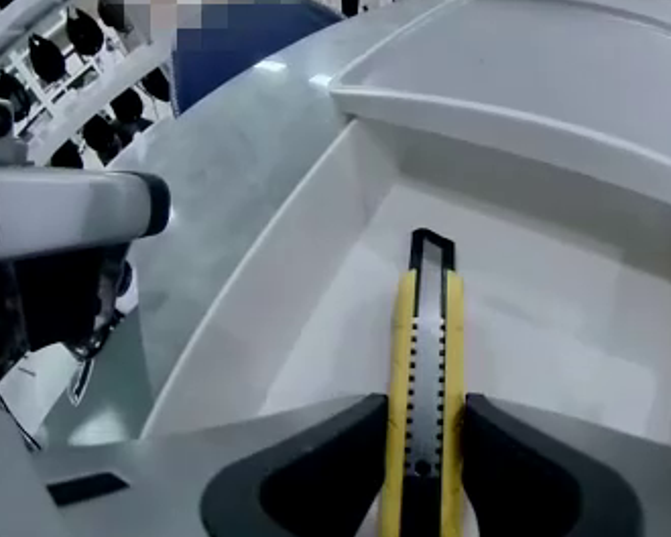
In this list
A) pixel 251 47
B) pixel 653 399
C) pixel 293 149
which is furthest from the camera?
pixel 251 47

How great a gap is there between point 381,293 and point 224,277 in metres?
0.12

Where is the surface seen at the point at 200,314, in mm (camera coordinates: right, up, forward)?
(-88, -29, 202)

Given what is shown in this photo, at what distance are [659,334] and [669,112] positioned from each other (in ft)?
0.29

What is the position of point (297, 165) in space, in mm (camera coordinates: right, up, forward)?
(-32, 81, 244)

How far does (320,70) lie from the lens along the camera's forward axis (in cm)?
34.2

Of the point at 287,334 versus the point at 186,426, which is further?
the point at 287,334

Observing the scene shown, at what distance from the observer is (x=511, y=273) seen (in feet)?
0.39

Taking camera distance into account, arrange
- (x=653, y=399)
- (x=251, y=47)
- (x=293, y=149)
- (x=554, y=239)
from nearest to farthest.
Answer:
1. (x=653, y=399)
2. (x=554, y=239)
3. (x=293, y=149)
4. (x=251, y=47)

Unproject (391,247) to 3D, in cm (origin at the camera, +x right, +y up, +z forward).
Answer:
(2.7, 1.1, 15.0)

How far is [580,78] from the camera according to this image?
7.9 centimetres

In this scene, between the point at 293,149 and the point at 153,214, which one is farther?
the point at 293,149

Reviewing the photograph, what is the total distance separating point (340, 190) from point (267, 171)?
0.14 meters

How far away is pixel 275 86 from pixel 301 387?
36.0cm

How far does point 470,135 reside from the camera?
8.8 cm

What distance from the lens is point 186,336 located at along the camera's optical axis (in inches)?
7.77

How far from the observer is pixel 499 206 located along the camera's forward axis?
0.439ft

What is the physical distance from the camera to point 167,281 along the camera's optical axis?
0.23 metres

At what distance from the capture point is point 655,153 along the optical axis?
48 millimetres

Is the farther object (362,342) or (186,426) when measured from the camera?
(362,342)

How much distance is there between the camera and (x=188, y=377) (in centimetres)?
10.6

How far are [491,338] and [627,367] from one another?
0.06 m

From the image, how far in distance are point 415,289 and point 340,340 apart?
4.7 centimetres
